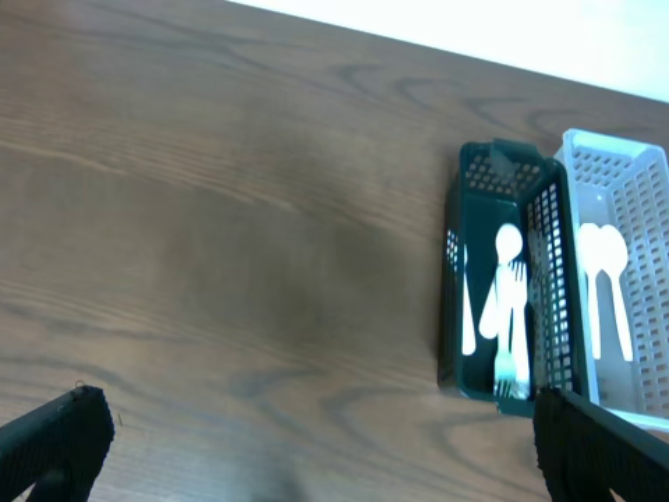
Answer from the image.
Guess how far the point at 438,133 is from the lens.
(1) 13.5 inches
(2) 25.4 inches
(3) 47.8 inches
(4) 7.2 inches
(2)
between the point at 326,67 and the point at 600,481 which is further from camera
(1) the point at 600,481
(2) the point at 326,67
(2)
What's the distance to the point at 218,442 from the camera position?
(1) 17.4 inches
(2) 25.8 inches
(1)
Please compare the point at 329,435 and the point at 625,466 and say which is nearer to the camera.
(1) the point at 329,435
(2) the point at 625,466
(2)
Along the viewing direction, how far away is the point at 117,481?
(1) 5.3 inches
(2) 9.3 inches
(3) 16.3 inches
(3)
